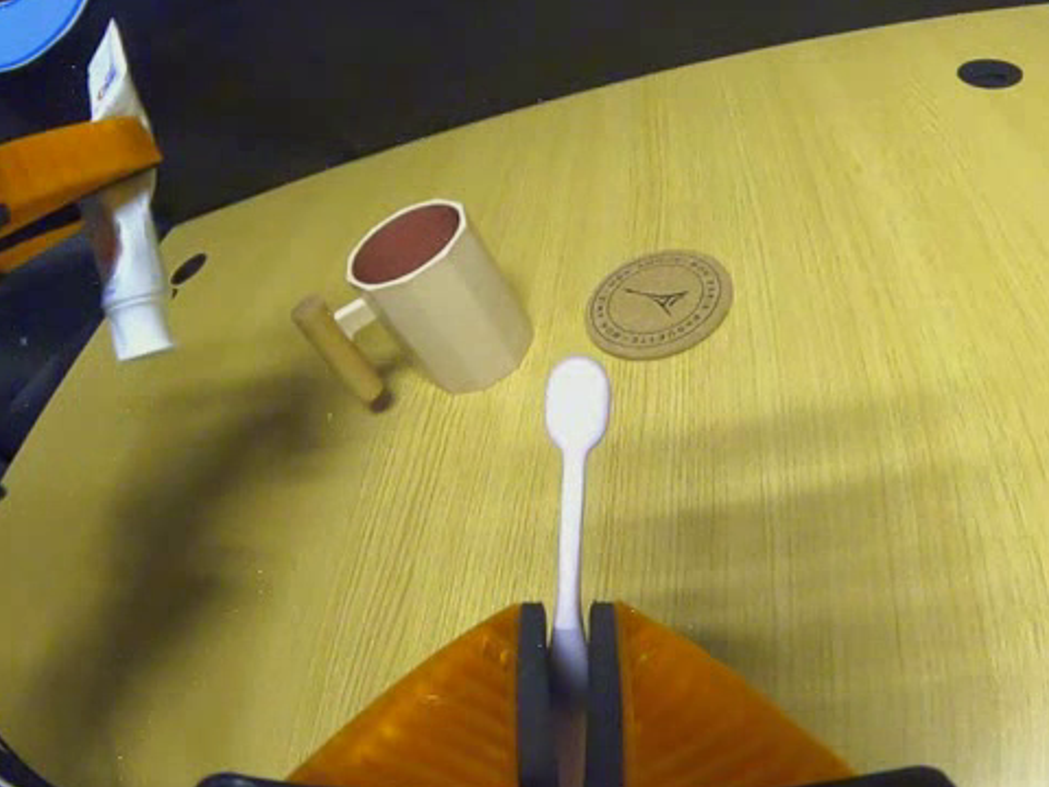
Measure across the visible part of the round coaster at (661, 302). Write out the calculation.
Real size: about 9.1 cm
Opposite edges: (588, 323), (732, 287)
Size in pixels = sqrt((732 - 588)^2 + (323 - 287)^2) = 148 px
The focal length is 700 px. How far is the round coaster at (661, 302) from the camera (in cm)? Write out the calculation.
Distance = focal length * real size / size in pixels = 700 * 9.1 / 148 = 43.0 cm
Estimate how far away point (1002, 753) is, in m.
0.159
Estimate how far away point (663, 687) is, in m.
0.104
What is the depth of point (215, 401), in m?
0.547
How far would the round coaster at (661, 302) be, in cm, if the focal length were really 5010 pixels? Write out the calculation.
Distance = focal length * real size / size in pixels = 5010 * 9.1 / 148 = 308.0 cm
